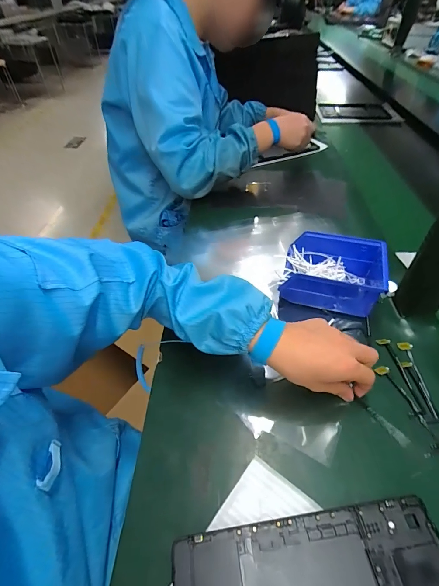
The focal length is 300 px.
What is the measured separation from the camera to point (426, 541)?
0.879 feet

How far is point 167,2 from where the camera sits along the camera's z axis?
0.653m

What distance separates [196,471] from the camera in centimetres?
32.3

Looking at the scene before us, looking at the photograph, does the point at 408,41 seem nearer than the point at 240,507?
No

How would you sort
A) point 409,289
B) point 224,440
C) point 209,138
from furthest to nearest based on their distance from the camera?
point 209,138 > point 409,289 > point 224,440

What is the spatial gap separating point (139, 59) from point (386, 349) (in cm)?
80.6

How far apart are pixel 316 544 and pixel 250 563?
0.061m

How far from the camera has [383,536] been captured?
0.895ft

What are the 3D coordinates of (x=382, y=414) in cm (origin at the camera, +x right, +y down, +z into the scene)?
(18.6, 13.9, 34.3)

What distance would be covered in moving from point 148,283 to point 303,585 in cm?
31.8

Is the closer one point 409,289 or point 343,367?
point 343,367

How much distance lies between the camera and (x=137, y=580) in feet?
0.867

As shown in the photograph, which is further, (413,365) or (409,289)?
(409,289)

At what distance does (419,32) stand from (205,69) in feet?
4.954

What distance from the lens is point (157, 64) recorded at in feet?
2.300

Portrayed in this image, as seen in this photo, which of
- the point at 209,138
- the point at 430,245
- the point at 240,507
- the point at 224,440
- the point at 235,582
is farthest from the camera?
the point at 209,138

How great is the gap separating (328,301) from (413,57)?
1897 millimetres

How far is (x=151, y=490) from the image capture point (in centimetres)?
31.1

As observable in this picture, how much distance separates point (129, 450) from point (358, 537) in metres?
0.381

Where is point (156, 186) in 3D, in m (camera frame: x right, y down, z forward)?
(-0.164, -0.279, 0.784)

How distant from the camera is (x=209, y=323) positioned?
0.330m

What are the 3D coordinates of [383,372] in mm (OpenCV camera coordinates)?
(209, 101, 382)

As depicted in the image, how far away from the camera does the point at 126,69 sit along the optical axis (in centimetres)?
69.3
